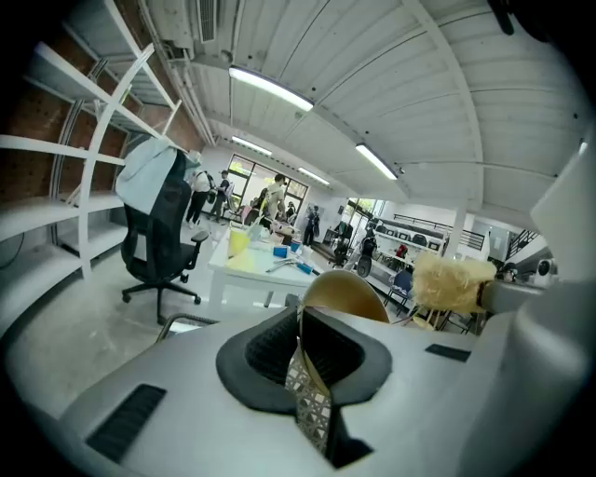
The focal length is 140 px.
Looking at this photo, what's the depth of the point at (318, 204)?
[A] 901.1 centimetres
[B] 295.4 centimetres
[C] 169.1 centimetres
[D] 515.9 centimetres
D
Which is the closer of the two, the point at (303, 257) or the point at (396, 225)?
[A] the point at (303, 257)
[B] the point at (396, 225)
A
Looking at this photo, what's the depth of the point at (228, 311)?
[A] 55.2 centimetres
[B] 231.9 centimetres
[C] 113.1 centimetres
C
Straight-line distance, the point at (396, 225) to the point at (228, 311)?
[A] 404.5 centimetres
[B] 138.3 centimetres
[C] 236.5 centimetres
A
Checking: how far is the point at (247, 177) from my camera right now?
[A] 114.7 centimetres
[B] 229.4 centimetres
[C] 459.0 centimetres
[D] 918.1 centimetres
C
